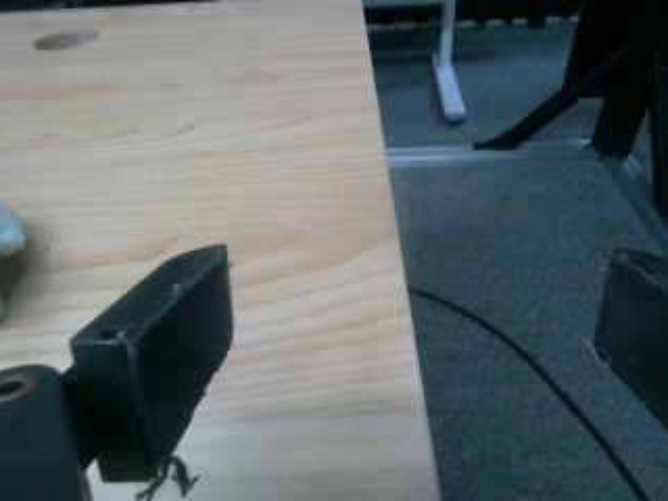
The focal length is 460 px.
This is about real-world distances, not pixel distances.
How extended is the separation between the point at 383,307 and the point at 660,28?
46.71 inches

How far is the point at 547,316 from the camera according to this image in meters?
0.84

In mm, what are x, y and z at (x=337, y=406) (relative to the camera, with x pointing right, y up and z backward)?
(1, -47, -137)

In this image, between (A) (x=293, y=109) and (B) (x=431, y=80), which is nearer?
(A) (x=293, y=109)

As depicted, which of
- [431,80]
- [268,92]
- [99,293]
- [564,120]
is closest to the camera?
[99,293]

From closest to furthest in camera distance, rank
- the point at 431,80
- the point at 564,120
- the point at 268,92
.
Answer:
the point at 268,92, the point at 564,120, the point at 431,80

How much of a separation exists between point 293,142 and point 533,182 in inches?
41.70

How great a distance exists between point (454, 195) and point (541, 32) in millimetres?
1280

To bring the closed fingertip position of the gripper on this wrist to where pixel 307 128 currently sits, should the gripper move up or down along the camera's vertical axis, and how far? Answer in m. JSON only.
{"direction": "up", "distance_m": 0.076}

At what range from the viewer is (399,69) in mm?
1706

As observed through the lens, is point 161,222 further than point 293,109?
No

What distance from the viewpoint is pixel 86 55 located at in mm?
371

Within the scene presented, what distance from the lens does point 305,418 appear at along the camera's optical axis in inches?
5.31

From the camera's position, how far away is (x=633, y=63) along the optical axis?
103.8 cm

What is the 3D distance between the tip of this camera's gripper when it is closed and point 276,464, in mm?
64

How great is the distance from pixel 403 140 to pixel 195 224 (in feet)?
3.93

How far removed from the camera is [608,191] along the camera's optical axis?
1.10 metres

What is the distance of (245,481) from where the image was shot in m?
0.12

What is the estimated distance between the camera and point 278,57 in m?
0.34

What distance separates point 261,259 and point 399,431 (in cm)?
8.8

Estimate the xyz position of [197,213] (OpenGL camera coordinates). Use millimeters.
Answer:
(-61, 17, -210)

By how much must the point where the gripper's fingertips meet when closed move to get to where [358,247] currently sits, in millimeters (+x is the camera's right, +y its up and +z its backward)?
(-7, 8, -75)

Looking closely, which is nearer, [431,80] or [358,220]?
[358,220]

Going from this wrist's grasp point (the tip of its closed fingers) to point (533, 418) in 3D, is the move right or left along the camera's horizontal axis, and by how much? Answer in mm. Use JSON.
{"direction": "right", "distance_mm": 301}

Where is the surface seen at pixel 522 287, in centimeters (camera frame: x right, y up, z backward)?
(38.7, -7.5, -90.1)

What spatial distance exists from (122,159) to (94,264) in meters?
0.08

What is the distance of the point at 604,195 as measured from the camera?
108.8cm
